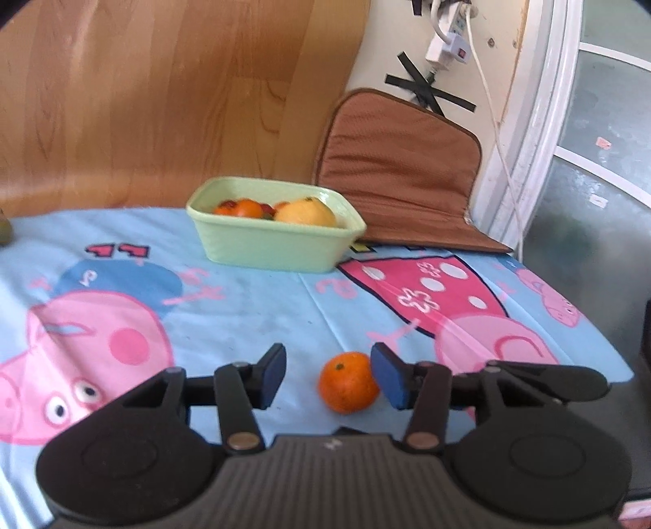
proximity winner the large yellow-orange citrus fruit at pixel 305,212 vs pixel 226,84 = The large yellow-orange citrus fruit at pixel 305,212
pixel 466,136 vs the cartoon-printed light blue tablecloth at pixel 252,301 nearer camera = The cartoon-printed light blue tablecloth at pixel 252,301
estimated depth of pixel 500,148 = 43.2 cm
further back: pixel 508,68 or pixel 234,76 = Pixel 508,68
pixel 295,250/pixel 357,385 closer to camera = Pixel 357,385
